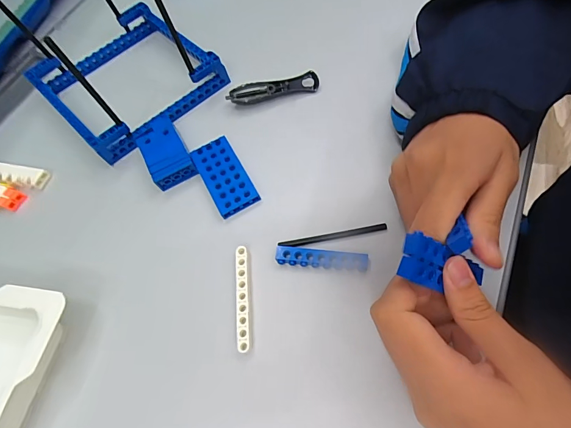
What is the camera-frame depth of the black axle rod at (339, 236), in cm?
26.2
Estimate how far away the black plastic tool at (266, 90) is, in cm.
32.2
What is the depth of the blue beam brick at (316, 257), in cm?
25.3
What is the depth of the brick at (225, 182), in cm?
29.0
